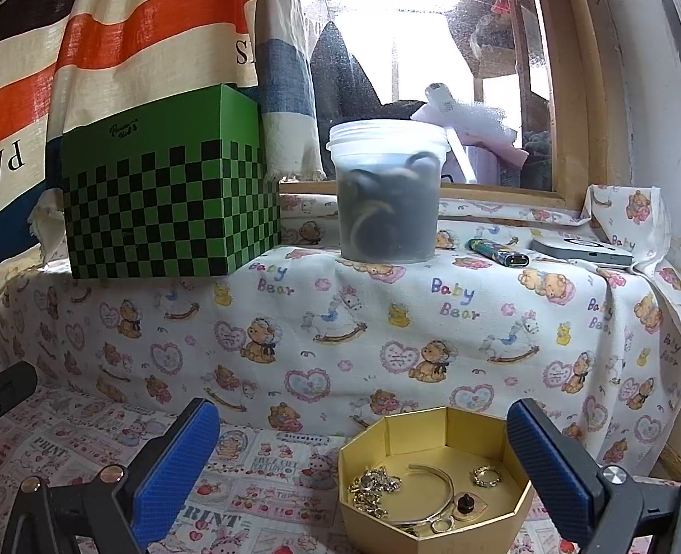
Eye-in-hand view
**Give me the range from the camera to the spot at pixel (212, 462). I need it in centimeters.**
22.9 centimeters

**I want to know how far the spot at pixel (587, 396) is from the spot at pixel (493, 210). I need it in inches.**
8.1 inches

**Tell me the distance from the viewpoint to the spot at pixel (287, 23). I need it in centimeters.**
23.6 centimeters

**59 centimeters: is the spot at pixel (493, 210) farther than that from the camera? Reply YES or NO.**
NO

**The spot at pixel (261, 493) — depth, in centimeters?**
20.0 centimeters

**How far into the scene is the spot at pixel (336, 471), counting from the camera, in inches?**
9.0 inches

